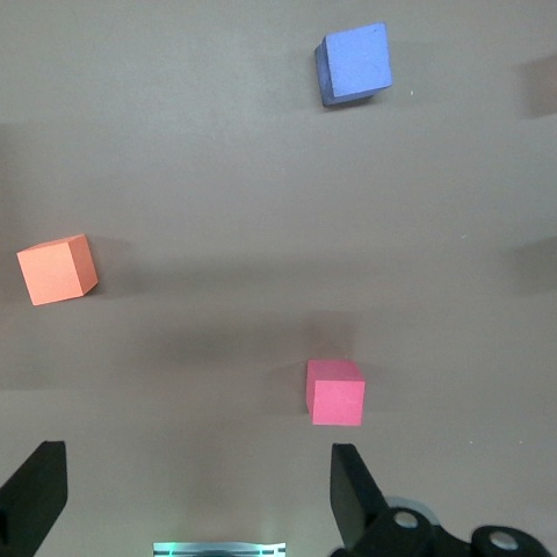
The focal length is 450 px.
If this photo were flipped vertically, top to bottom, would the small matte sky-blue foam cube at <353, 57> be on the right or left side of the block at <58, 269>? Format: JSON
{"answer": "right"}
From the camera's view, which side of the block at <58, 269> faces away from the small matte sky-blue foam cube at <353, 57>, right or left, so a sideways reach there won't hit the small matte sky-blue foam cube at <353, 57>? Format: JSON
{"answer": "left"}
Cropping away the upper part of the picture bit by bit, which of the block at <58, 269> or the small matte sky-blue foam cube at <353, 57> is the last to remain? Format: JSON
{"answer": "the block"}
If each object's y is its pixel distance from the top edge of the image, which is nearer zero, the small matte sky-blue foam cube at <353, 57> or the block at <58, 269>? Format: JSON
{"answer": "the small matte sky-blue foam cube"}
